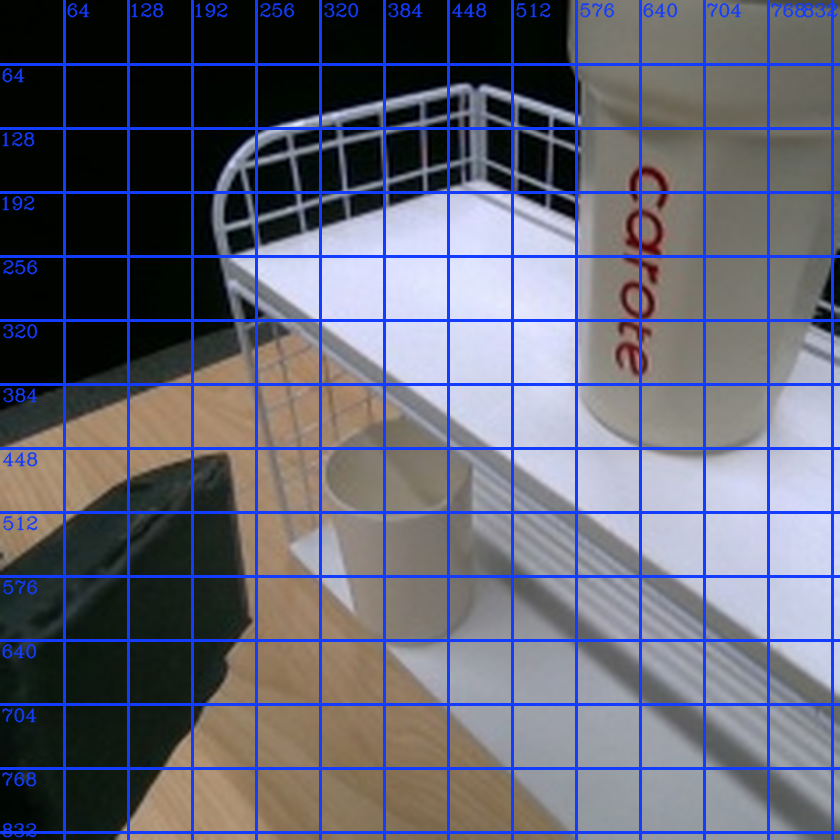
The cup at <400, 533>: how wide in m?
0.062 m
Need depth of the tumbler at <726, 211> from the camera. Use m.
0.191 m
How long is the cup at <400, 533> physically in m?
0.115 m
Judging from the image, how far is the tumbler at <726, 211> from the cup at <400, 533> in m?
0.213 m
